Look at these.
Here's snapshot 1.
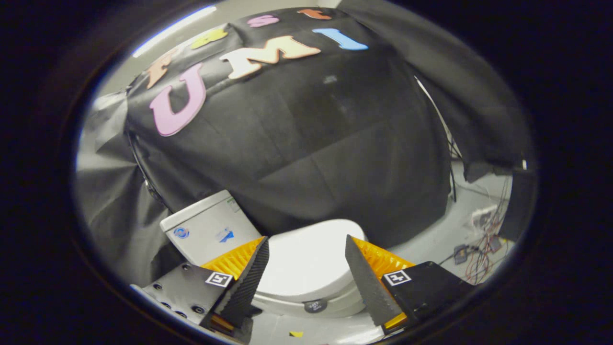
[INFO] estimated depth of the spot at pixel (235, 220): 22.2 inches
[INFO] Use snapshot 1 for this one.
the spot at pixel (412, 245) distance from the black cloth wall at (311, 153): 26.4 inches
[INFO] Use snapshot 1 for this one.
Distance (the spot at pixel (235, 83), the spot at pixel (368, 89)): 15.8 inches
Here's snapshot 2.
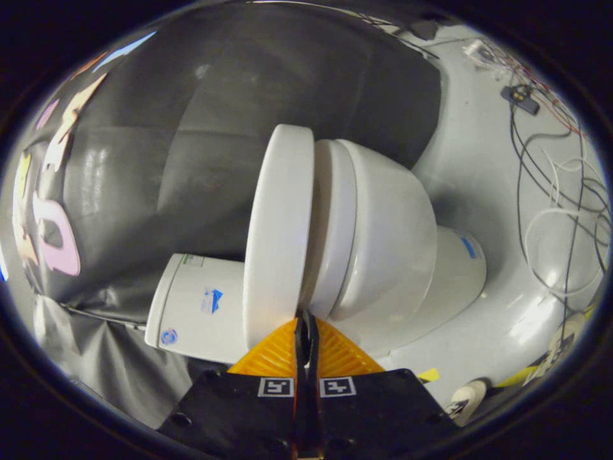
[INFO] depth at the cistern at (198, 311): 17.3 inches
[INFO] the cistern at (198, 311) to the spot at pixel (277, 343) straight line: 17.8 inches
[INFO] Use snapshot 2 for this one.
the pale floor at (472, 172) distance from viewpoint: 13.3 inches
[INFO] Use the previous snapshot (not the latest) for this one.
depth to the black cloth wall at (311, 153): 17.1 inches
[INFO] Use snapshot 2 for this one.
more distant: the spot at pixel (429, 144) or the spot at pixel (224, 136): the spot at pixel (429, 144)
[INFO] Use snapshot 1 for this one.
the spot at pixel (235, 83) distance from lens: 13.8 inches
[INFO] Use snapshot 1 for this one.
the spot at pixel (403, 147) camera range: 16.8 inches
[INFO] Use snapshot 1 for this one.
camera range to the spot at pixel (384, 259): 3.6 inches
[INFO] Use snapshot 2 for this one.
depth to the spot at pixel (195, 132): 12.4 inches
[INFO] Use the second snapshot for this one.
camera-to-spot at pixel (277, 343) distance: 4.0 inches
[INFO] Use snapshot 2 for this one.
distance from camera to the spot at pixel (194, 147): 13.1 inches
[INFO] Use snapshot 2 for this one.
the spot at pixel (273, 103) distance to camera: 12.8 inches
